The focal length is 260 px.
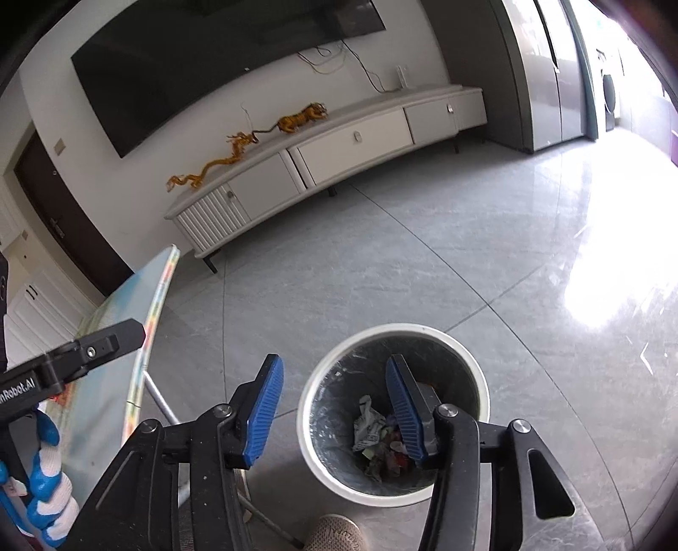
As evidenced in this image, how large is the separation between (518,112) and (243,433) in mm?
1648

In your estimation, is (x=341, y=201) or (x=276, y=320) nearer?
(x=276, y=320)

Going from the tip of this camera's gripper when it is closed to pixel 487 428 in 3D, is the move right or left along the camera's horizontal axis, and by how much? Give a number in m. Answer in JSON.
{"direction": "right", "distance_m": 0.050}

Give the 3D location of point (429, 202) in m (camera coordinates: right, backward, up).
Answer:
(0.398, -0.998, 0.392)

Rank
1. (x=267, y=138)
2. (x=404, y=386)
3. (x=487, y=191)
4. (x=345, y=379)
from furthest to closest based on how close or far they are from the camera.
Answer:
(x=267, y=138) > (x=487, y=191) > (x=345, y=379) > (x=404, y=386)

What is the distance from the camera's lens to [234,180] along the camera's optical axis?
3.291 feet

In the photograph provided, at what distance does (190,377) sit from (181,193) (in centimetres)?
98.0

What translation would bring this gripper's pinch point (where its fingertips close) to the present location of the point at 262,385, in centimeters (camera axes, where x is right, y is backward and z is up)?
(-3.0, 3.3, 0.1)

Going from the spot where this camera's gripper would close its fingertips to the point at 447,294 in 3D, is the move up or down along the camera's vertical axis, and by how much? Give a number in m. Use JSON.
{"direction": "up", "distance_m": 0.040}

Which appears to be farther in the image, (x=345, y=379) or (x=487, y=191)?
(x=487, y=191)

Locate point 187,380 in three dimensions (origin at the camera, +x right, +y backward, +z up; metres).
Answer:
(-0.546, -0.822, -0.316)

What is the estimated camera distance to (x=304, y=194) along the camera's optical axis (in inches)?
45.74

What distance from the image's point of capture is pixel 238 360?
2.629 feet

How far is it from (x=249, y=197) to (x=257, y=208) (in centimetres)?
7.2

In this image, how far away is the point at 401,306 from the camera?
0.720 meters

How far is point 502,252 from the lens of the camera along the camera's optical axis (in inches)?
27.55

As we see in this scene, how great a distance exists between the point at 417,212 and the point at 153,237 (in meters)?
1.461

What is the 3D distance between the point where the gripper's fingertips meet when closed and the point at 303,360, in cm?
61.1

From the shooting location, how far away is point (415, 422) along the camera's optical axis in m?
0.072

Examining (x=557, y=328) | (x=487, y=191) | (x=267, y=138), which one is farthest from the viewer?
(x=267, y=138)

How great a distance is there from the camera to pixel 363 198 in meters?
1.185

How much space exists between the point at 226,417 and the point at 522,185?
4.253 feet

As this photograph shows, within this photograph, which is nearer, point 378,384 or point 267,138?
point 378,384

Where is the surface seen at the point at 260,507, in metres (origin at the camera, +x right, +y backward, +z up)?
(-0.180, -0.460, -0.514)

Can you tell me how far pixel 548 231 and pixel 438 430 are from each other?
3.224 ft

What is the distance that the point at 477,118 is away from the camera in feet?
3.544

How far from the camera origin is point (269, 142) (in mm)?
1075
